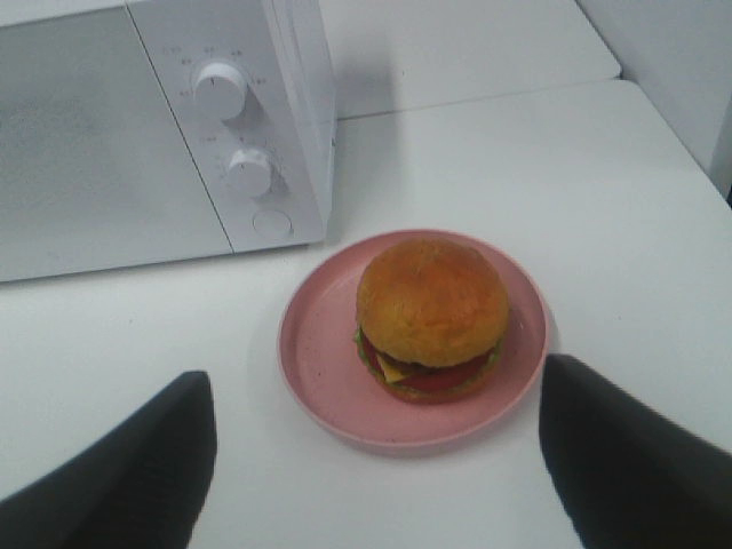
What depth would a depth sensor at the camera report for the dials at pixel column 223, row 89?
about 16.3in
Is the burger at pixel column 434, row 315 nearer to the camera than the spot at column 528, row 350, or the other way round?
the burger at pixel column 434, row 315
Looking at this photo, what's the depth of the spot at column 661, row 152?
about 23.1in
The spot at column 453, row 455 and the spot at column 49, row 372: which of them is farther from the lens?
the spot at column 49, row 372
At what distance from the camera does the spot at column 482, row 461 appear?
about 15.4in
